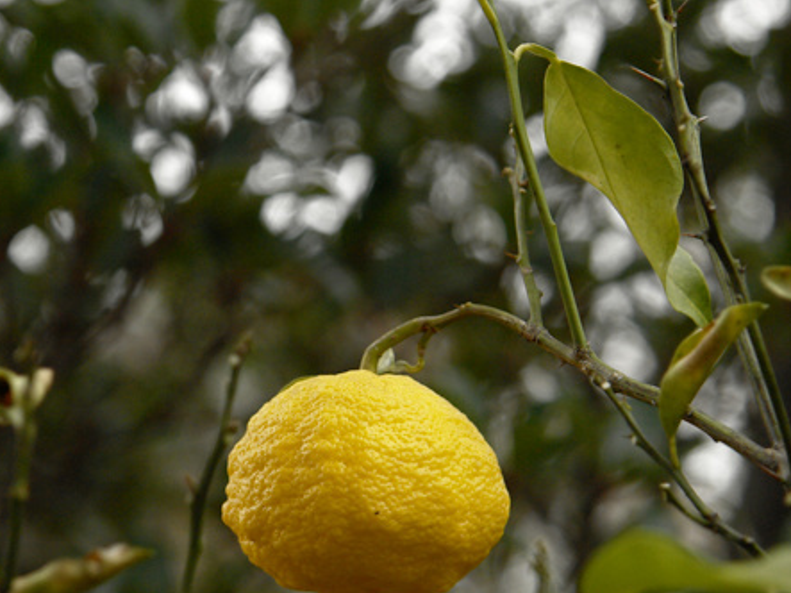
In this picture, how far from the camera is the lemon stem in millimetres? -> The distance between the lens and the lemon stem is 384 mm.
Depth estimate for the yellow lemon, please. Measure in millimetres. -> Seen from the camera, the yellow lemon lies at a depth of 417 mm.
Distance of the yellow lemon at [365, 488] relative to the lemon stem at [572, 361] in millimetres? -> Going straight from the lemon stem at [572, 361] to the yellow lemon at [365, 488] covers 73 mm.
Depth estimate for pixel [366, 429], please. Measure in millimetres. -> Pixel [366, 429] sits 422 mm from the camera.
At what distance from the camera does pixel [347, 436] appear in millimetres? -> From the viewpoint of this photo, pixel [347, 436] is 419 mm away.
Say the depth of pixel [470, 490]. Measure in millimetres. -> From the viewpoint of this photo, pixel [470, 490] is 439 mm away.
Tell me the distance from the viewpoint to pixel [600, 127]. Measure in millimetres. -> Pixel [600, 127] has a depth from the camera of 394 mm.
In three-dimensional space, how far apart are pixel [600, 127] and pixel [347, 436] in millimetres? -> Between pixel [600, 127] and pixel [347, 436], the distance is 111 mm.
